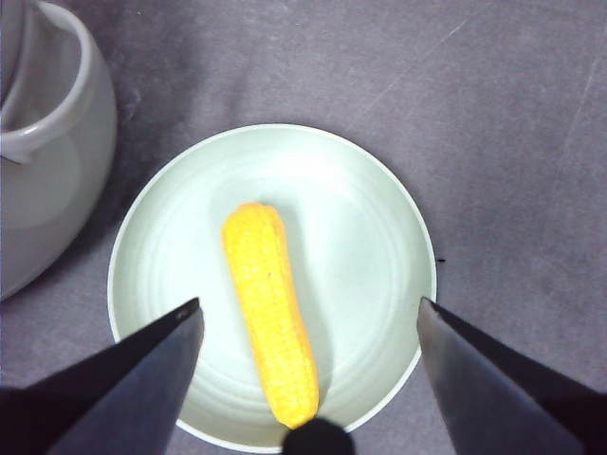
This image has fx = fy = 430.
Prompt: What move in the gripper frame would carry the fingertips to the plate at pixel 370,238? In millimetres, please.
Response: 41 to the right, 40 down, 151 forward

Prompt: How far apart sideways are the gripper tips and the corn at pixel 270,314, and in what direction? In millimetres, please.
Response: 23 to the left

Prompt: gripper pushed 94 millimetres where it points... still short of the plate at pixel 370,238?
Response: Yes.

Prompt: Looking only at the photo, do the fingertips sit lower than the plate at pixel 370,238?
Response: Yes.

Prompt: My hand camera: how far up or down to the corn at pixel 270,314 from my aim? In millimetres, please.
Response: 64 down

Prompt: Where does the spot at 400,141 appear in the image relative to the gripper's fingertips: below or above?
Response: Above.

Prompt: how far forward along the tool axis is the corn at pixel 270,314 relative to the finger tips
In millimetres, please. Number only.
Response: 95

